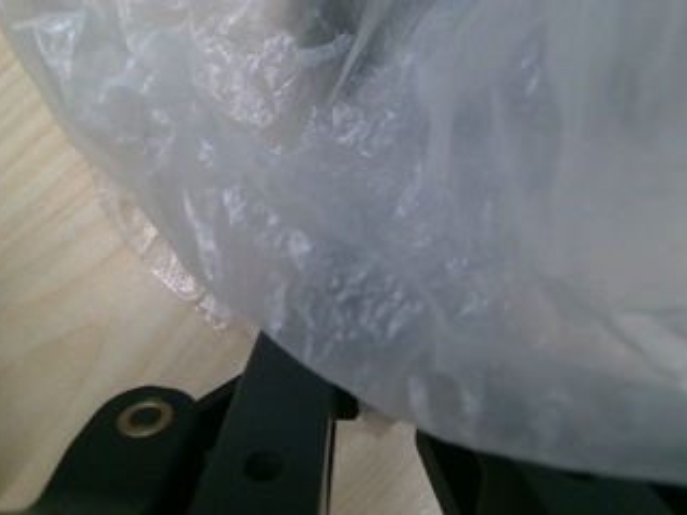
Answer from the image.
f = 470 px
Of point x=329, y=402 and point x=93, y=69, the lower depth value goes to point x=329, y=402.
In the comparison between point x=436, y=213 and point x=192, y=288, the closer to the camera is point x=436, y=213.
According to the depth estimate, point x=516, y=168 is 11.3 centimetres from the camera.
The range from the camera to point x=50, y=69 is 12.2 centimetres.
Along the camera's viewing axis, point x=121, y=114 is 11.5 centimetres out.
